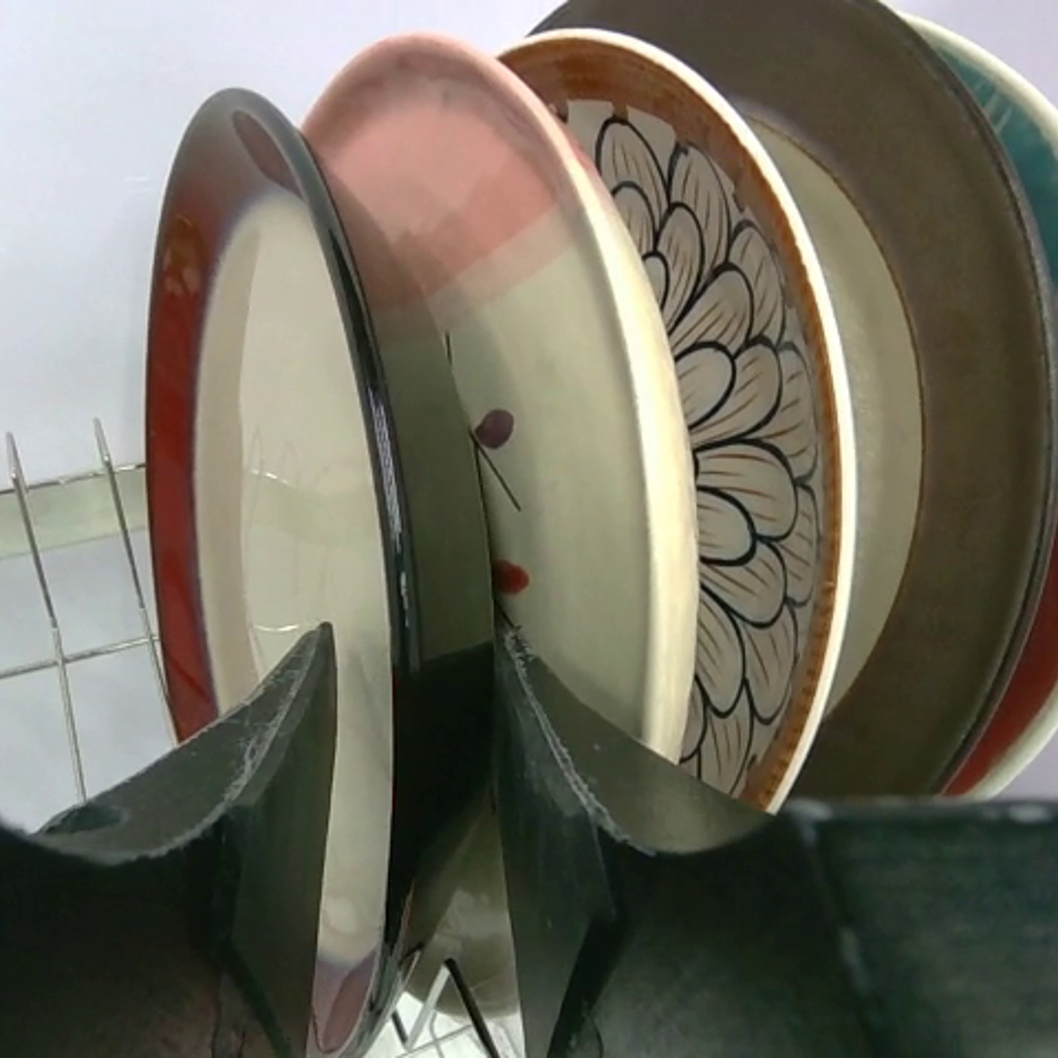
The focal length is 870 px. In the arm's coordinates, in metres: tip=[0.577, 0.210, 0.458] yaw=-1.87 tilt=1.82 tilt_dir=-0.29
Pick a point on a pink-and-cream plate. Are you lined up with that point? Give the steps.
Pink-and-cream plate: pixel (516, 331)
Where the gripper would land if lowered vertically: (412, 651)
Offset right in the image ≈ 0.016 m
Offset up in the image ≈ 0.027 m
Image right, in the arm's axes = (cos(yaw), sin(yaw)) = (cos(-1.87), sin(-1.87)) = (-0.295, -0.956)
Image up, in the arm's axes = (-sin(yaw), cos(yaw)) = (0.956, -0.295)
Move = offset right · image right + offset up · image up = 0.016 · (-0.295, -0.956) + 0.027 · (0.956, -0.295) = (0.021, -0.023) m
Goal = tip + move = (0.577, 0.210) + (0.021, -0.023) = (0.598, 0.187) m
Length of the move = √(0.021² + (-0.023)²) = 0.031 m
Lined up (within 0.02 m)? 0.031 ≥ 0.02, so no
